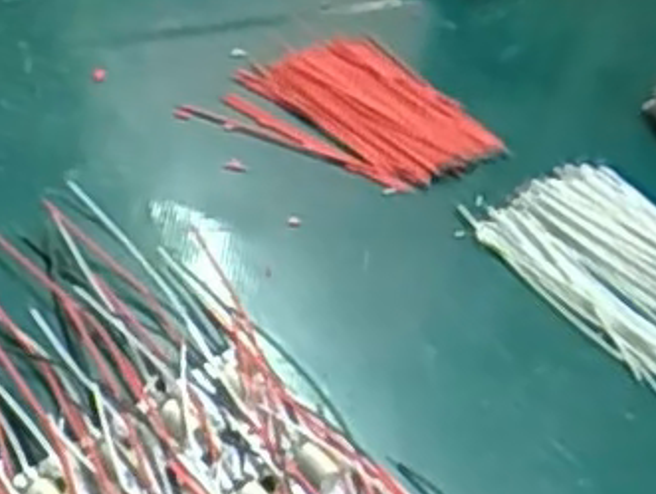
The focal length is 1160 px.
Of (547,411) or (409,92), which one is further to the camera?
(409,92)

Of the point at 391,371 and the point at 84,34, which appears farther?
the point at 84,34

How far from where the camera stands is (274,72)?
0.46 metres

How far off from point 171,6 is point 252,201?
0.400 ft

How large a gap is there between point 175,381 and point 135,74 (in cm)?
15.8

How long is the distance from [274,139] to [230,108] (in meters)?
0.02

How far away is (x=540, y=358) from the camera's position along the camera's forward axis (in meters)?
0.38

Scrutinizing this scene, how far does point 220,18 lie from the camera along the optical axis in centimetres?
48.8

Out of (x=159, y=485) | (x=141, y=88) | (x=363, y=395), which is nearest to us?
(x=159, y=485)

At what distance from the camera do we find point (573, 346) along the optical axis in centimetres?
38.6

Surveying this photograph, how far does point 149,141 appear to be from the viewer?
429mm

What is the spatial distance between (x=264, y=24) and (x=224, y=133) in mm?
71

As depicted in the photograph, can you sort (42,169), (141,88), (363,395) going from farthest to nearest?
(141,88)
(42,169)
(363,395)

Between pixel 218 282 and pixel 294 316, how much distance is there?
0.03m

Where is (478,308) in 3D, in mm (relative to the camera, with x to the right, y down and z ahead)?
(50, 20, 392)

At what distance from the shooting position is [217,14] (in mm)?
489

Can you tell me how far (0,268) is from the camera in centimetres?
37.2

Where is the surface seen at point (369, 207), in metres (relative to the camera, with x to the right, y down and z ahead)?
(0.015, -0.014, 0.423)

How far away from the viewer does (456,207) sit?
42.6 cm

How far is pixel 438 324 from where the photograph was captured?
385 mm

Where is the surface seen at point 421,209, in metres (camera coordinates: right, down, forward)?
(0.034, -0.014, 0.427)

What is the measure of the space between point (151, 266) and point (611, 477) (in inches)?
6.13

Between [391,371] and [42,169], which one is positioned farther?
[42,169]
